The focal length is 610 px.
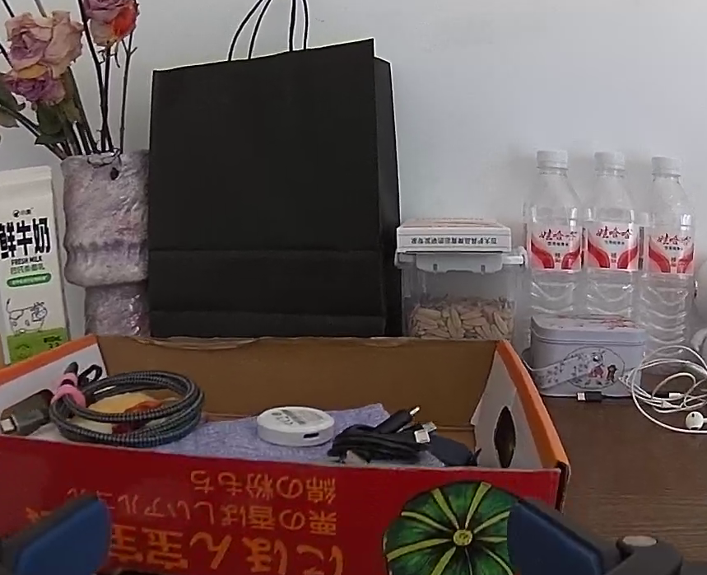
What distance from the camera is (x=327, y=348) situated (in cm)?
44.9

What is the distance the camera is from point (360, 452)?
0.887ft

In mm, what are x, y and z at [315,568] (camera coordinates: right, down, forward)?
(-15, 114, 232)

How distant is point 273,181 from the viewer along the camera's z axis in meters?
0.593

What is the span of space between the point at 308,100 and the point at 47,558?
0.537m

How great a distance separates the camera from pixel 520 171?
2.119ft

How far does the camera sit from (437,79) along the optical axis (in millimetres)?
653

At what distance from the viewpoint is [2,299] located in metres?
0.598

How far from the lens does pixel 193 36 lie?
0.707 meters

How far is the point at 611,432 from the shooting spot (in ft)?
1.438

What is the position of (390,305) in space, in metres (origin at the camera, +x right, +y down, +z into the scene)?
(0.035, 0.017, 0.588)

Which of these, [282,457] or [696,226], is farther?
[696,226]

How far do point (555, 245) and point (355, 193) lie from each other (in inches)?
8.20

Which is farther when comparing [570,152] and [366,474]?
[570,152]

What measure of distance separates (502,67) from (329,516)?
0.557 meters

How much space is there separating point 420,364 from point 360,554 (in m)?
0.225

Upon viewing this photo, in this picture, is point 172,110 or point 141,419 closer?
point 141,419

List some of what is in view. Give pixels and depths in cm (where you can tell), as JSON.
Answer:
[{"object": "blue-grey cloth", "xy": [228, 434], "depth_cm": 31.0}, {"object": "seed jar", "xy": [462, 290], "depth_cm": 56.5}, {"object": "braided cable coil", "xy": [129, 409]}, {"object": "white round disc", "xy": [295, 423], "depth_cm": 31.0}, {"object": "red cardboard box", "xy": [244, 504], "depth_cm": 23.0}, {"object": "black cable", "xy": [393, 438]}]
